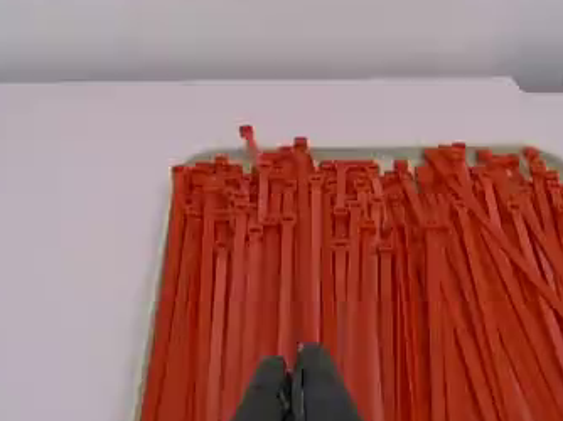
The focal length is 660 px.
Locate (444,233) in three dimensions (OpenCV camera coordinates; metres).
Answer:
(0.094, 0.013, 0.382)

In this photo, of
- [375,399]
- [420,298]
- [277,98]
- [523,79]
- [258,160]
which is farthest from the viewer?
[523,79]

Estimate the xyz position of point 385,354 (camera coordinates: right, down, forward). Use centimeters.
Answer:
(4.9, 6.8, 31.9)

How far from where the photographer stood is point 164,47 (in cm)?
56.5

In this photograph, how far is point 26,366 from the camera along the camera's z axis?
32.2cm

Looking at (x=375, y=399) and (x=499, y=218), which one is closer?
(x=375, y=399)

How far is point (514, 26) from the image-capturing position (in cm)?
56.3

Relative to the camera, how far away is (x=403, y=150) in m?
0.457

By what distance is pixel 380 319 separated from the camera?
33.6 centimetres

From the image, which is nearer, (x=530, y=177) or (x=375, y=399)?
(x=375, y=399)

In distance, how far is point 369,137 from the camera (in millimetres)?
486

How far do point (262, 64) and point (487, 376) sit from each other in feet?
1.170

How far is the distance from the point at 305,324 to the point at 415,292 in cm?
6.2

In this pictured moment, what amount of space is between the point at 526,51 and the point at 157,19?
32.9 centimetres

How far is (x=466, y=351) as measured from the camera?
316 millimetres

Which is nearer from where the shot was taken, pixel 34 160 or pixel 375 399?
pixel 375 399

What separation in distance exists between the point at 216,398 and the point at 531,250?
0.193 m

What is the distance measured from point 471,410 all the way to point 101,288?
7.77 inches

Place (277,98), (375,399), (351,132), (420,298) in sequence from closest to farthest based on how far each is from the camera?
1. (375,399)
2. (420,298)
3. (351,132)
4. (277,98)

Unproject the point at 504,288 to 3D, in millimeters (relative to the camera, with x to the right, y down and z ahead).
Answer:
(118, 41, 350)

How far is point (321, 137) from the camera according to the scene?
1.592 ft

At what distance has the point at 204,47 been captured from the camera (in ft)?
1.856
